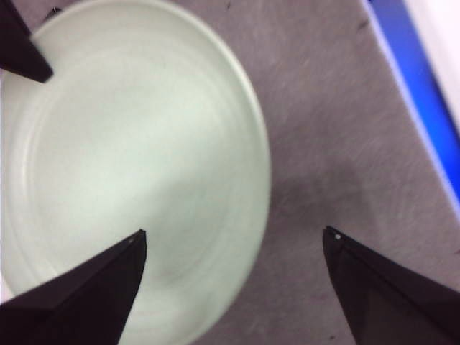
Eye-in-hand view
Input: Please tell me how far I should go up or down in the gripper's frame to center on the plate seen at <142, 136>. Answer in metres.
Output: Go 0.026 m up.
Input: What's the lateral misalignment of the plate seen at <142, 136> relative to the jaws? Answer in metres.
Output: Estimate: 0.053 m left.
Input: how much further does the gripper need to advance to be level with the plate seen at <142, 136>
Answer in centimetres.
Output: Around 6.7 cm to go.
